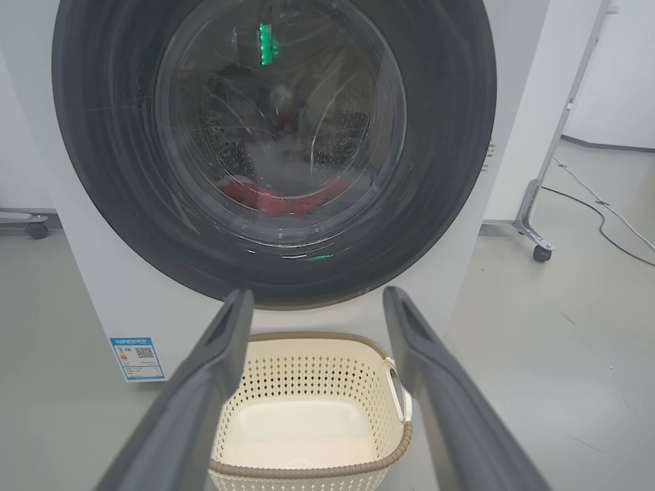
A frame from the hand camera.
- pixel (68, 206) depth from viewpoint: 37cm.
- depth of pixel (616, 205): 154cm.
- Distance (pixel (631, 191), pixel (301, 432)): 209cm.
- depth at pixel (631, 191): 173cm.
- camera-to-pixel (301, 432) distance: 51cm.
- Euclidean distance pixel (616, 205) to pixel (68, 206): 200cm.
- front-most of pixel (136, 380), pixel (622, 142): Pixel (136, 380).
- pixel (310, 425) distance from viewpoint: 52cm.
